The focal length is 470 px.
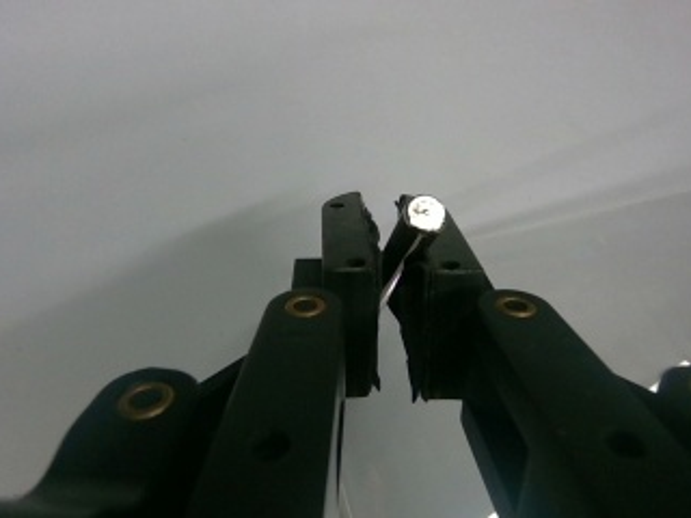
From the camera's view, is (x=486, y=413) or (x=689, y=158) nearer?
(x=486, y=413)

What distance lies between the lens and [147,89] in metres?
0.126

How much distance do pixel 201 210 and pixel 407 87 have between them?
8.5 centimetres

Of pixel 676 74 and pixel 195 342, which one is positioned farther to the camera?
pixel 676 74

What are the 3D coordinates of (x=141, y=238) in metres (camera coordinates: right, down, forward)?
(-0.050, -0.005, 0.114)

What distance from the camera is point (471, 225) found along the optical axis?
0.155 m

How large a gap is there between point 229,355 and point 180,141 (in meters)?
0.058

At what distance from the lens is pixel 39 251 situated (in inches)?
4.15

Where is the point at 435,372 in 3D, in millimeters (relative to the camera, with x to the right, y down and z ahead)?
(16, 21, 85)

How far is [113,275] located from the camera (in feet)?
0.360

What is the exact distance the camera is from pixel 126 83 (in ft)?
0.408

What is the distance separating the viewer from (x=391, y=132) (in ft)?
0.504

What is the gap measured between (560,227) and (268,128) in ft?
0.361

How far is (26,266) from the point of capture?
104mm

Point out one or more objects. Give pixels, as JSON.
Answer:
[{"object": "small silver-headed metal pin", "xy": [426, 212]}]

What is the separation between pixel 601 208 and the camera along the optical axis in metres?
0.183

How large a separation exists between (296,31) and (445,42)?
60 millimetres

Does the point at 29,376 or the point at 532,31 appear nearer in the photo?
the point at 29,376
